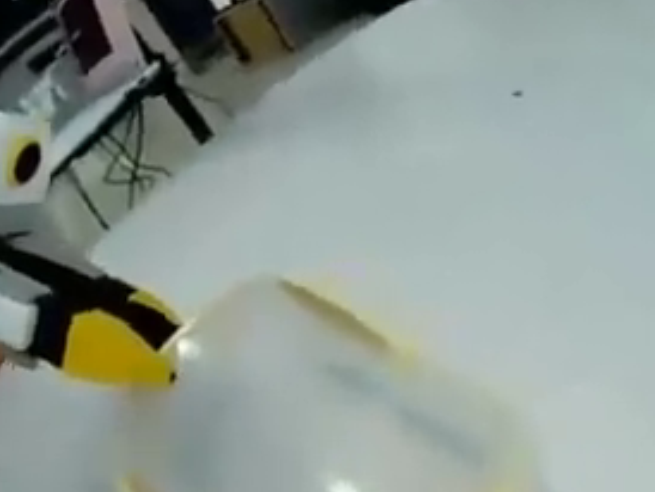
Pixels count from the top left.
Q1. I want to know how far point (472, 378) is from the camera. Report lengths in millimetres.
A1. Approximately 229mm

Q2. What's the front-to-back distance from point (197, 113) to point (230, 5), relative to the camera? Report lengths in millimetres.
A2. Approximately 3836mm

Q3. Does point (335, 51) fall at a range of less than 400mm from the camera? Write 1 for yes and 0 for no.
A3. 0

Q4. How much farther away does point (266, 68) sit than point (218, 223)? Report lengths in millimetres.
A4. Approximately 3993mm

Q5. Tell me the distance between the camera and point (151, 20). Report lengths in millimetres.
A5. Approximately 5120mm

